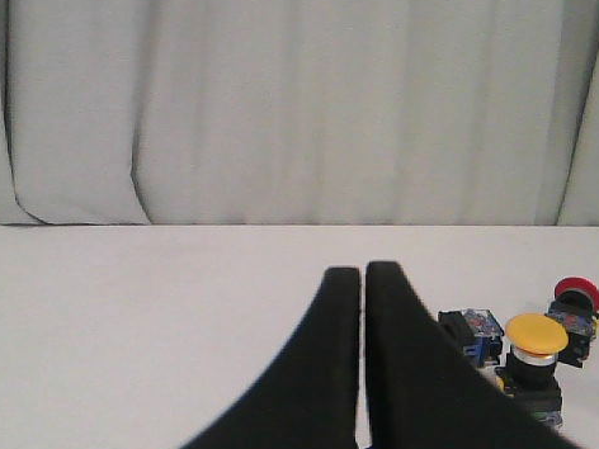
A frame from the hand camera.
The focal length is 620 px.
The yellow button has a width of 1.4in.
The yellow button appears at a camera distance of 15.3in.
